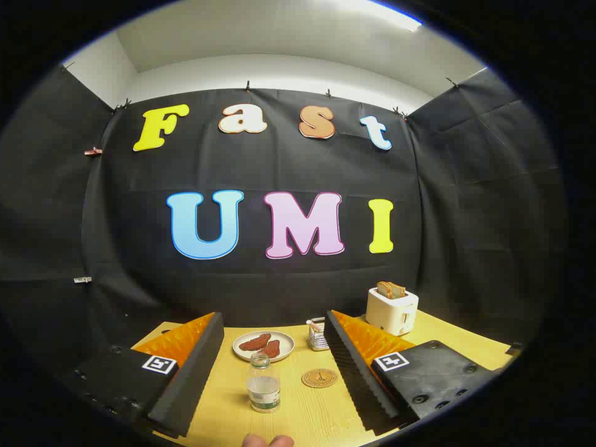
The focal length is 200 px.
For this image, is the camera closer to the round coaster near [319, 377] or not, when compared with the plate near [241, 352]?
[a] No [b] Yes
b
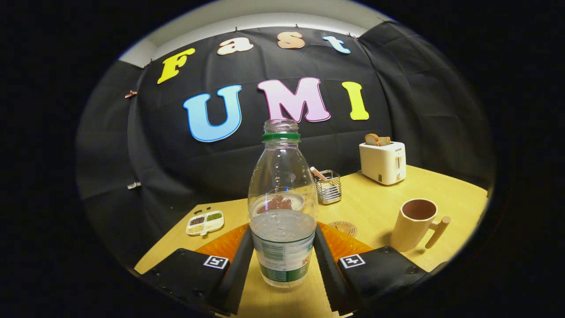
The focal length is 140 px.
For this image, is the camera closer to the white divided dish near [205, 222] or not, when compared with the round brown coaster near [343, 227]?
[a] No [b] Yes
a
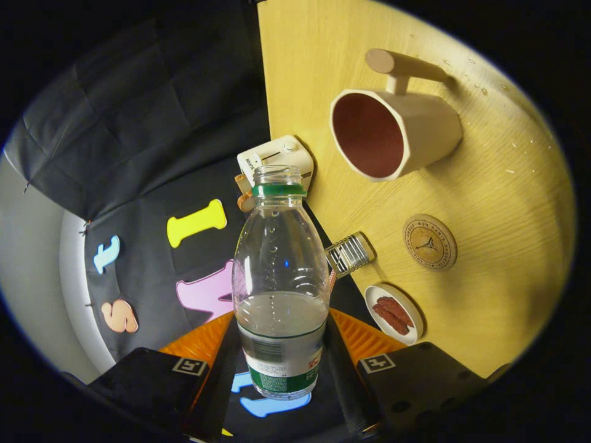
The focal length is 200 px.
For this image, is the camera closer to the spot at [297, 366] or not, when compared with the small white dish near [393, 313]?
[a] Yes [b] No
a
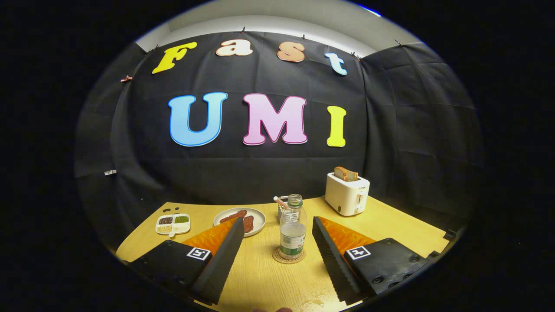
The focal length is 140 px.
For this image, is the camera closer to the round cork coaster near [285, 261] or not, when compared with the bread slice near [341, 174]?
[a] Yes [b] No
a
